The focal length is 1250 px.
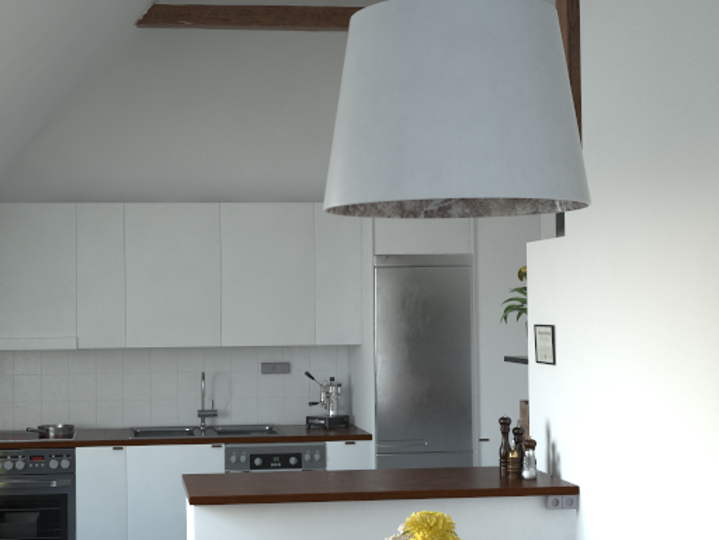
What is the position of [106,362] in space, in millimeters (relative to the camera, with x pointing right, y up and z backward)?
(-1668, -606, -8097)

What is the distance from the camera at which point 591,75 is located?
5.27 metres

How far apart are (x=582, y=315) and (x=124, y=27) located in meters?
3.62

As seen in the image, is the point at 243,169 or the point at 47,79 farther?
the point at 243,169

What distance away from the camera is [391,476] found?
5765mm

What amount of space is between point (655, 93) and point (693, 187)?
1.55ft

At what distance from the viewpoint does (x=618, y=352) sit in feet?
16.4

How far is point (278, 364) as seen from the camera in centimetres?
829

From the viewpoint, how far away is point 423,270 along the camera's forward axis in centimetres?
771

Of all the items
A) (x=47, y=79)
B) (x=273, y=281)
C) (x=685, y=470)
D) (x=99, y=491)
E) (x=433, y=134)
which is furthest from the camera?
(x=273, y=281)

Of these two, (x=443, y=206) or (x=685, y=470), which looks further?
(x=685, y=470)

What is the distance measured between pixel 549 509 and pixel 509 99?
283 centimetres

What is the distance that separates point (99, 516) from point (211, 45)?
3.17 m

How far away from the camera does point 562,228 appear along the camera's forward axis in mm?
5687

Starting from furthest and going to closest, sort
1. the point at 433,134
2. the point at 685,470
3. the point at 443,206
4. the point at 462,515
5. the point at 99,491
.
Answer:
1. the point at 99,491
2. the point at 462,515
3. the point at 685,470
4. the point at 443,206
5. the point at 433,134

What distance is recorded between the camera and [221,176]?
8.28 metres

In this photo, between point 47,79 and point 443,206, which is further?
point 47,79

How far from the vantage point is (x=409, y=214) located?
363 centimetres

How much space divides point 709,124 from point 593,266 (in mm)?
1148

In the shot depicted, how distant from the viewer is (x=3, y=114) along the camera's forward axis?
6.27 metres

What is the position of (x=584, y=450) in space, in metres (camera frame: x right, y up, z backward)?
(0.95, -0.77, -5.38)

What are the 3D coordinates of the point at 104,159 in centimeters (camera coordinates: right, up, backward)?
(-168, 73, -814)

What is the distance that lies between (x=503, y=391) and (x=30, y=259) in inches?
120
